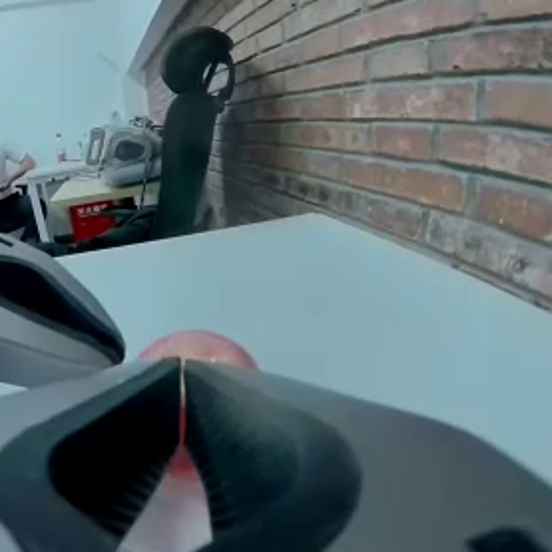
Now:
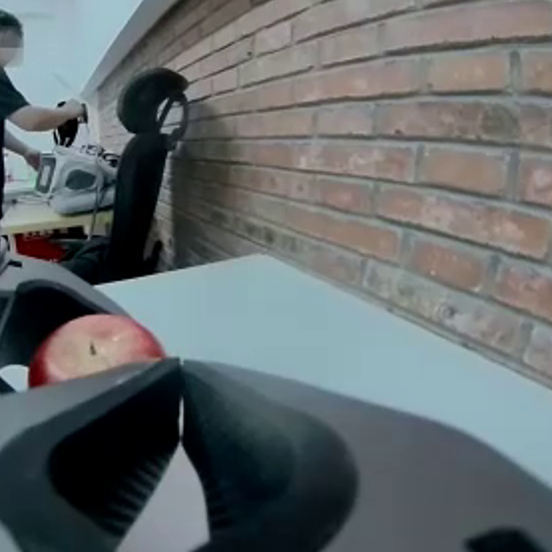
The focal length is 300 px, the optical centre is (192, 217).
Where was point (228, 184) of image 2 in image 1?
[279, 143]
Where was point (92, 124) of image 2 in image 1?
[141, 100]
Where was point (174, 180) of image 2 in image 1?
[223, 146]
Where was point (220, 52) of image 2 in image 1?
[263, 8]
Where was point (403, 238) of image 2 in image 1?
[468, 183]
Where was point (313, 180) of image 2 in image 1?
[369, 128]
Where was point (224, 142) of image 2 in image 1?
[273, 100]
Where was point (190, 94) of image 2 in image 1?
[236, 55]
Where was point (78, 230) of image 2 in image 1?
[129, 201]
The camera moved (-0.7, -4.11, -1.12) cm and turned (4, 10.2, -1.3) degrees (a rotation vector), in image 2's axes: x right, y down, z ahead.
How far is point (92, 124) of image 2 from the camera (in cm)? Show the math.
Match in image 1: (141, 100)
Lens distortion: small
With the camera's turn undone = (141, 100) rotated by (-4, -10.2, 1.3) degrees = (88, 117)
Disparity in y = 117 − 124 = -7 px, too small to triangulate
Depth ≈ 224.8 cm
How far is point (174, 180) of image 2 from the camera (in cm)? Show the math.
Match in image 1: (223, 146)
Lens distortion: small
With the camera's turn undone = (223, 146) rotated by (-4, -10.2, 1.3) degrees = (171, 168)
Disparity in y = 168 − 180 = -12 px
Pixels from centre = 168 − 217 = -49 px
Depth = (focal length × move down − pixels from centre × move ahead) / disparity = (300 × (-4.11) − (-49) × (-1.12)) / (-12) = (-1233 − 54.88) / (-12) = -1287.88 / (-12) = 107.3 cm
